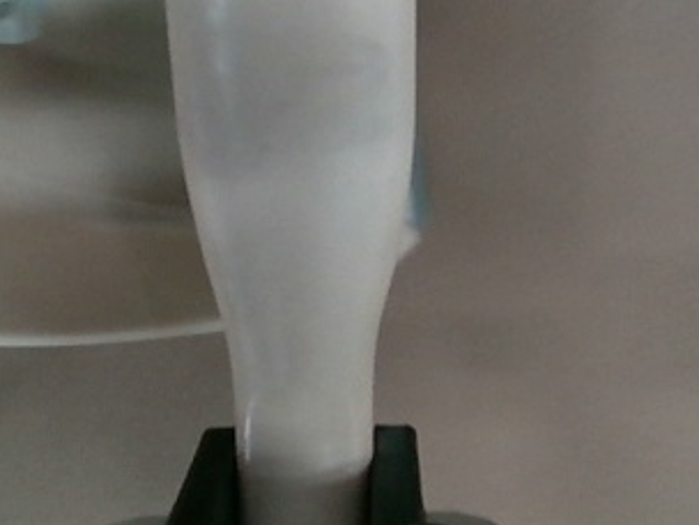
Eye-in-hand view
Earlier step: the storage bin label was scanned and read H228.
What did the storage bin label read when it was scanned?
H228
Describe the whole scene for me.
A gripper with two black fingers holds a whitish, translucent object that widens toward the top of the picture. Behind it is a plain greyish-brown surface, with the curved pale rim of something on the left. Small bits of light blue show at the top left and just behind the held object.
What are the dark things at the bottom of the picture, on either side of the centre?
The gripper's fingers
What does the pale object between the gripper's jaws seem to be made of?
Translucent plastic or silicone
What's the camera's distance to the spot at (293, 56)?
Approx. 12.0 centimetres
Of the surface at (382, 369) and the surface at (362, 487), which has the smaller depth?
The surface at (362, 487)
